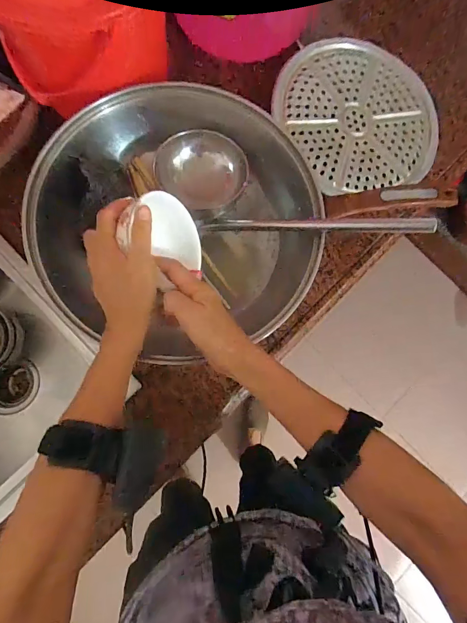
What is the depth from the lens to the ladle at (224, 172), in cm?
44.3
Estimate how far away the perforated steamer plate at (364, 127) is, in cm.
54.5
